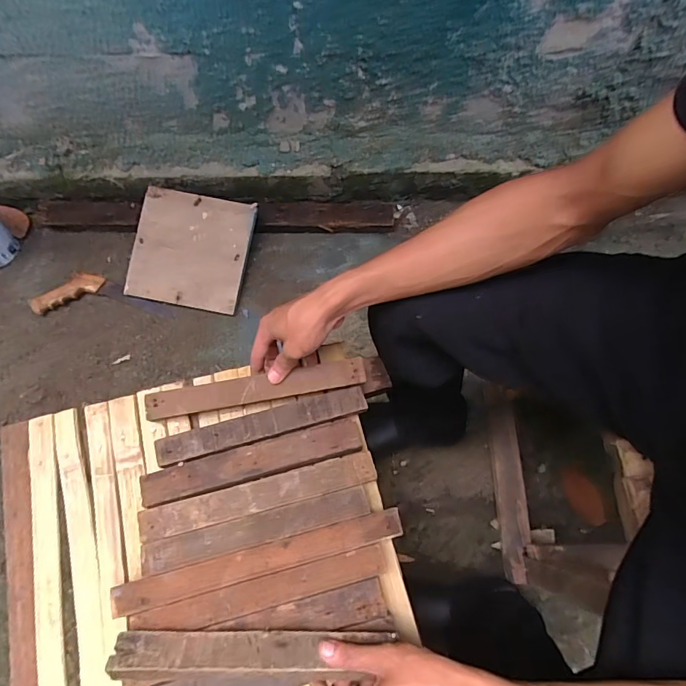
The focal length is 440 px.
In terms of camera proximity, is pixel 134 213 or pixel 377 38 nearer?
pixel 377 38

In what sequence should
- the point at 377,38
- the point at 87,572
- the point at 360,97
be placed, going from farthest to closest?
1. the point at 360,97
2. the point at 377,38
3. the point at 87,572

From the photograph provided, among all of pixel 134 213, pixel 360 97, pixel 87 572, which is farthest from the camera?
pixel 134 213

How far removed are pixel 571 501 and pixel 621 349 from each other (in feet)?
1.78

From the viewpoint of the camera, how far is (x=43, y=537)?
470mm

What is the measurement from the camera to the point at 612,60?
870 mm

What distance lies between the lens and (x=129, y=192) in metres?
1.01

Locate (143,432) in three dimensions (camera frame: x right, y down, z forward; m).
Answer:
(-0.228, 0.102, 0.503)

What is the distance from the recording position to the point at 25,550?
0.48 meters

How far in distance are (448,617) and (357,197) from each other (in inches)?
34.58

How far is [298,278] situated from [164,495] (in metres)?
0.62

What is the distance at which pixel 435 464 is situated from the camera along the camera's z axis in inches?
34.92

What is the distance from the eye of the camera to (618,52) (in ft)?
2.81

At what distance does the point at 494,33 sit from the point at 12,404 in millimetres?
1184

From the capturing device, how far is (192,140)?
97.2 cm

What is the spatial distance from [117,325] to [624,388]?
938 mm

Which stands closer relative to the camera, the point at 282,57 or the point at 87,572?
the point at 87,572

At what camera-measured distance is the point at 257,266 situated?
1.03 meters

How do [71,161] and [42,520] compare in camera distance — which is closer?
[42,520]

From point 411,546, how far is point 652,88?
106.2 centimetres

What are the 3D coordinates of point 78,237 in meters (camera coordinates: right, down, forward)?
(-0.623, -0.249, 1.038)

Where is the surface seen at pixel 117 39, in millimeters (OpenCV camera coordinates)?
(-388, -522, 759)

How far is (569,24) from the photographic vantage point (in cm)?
80.3
